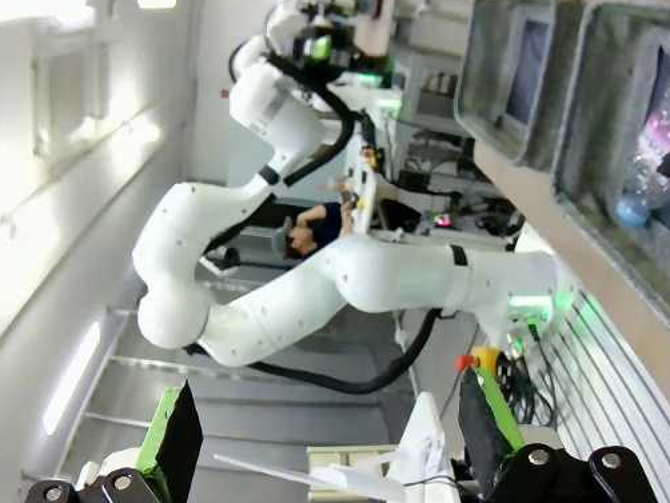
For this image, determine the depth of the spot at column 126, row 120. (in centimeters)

approx. 343.7 cm

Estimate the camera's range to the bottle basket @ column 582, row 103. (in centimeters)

approx. 43.8 cm

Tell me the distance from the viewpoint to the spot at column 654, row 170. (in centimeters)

approx. 35.0 cm

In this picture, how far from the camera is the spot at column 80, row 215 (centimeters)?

approx. 287.9 cm

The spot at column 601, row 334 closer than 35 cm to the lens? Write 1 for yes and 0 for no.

0

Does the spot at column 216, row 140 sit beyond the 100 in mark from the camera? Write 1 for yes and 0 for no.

1

